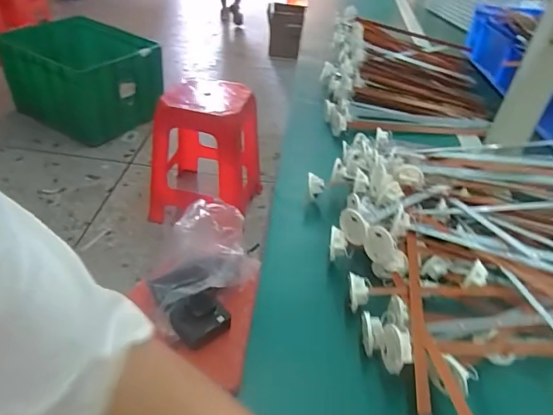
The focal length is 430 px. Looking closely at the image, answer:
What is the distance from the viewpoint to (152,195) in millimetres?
1583

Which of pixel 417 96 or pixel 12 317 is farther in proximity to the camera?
pixel 417 96

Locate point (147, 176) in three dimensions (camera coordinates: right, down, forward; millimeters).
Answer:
(-586, -139, 1974)

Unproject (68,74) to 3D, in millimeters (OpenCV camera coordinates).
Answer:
(-976, -624, 2040)

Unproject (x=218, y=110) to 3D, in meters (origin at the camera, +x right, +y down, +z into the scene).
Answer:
(-0.203, -0.337, 1.505)

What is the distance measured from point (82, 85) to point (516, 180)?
2.085 m

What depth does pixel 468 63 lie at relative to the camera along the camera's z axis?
39.29 inches

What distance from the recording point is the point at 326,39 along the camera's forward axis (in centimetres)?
116.6

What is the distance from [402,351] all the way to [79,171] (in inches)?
74.11

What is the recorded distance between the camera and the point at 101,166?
78.02 inches

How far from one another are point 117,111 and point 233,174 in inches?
32.57

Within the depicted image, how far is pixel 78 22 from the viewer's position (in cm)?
239.9

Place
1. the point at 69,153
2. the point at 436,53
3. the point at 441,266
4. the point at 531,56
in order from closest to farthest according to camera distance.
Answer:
the point at 441,266 → the point at 531,56 → the point at 436,53 → the point at 69,153

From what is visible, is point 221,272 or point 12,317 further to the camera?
point 221,272

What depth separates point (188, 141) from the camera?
1777mm

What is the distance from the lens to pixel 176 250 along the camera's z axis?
0.805 meters

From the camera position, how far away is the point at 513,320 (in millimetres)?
399

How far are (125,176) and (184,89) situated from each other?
64.6 cm

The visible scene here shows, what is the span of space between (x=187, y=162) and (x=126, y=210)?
32.2 cm

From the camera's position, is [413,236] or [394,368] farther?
[413,236]

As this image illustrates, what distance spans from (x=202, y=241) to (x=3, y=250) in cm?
56.7

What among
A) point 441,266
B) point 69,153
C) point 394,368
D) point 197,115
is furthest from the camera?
point 69,153

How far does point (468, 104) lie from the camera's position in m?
0.871
